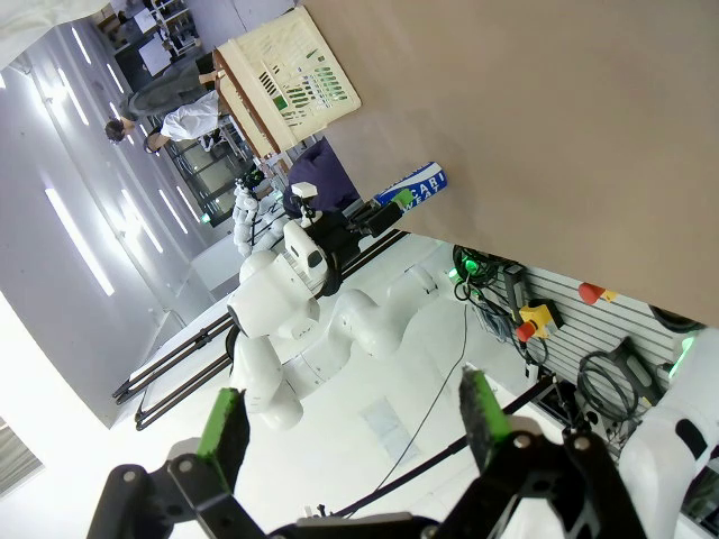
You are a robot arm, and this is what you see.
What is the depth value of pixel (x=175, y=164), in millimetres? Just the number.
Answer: 6853
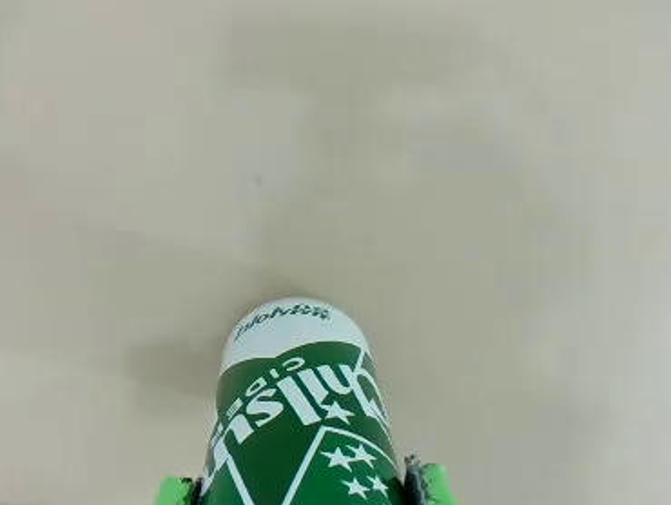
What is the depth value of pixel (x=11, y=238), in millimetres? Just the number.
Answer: 213
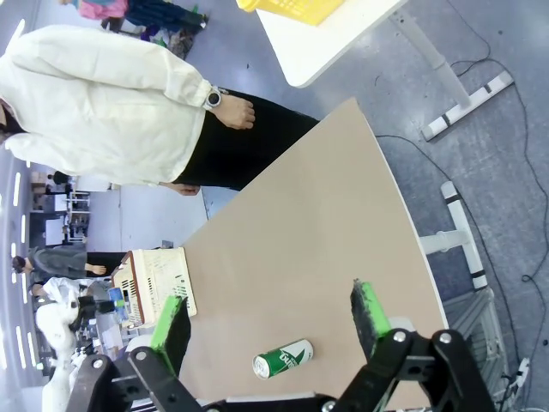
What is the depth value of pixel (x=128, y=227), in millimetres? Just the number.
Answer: 5010
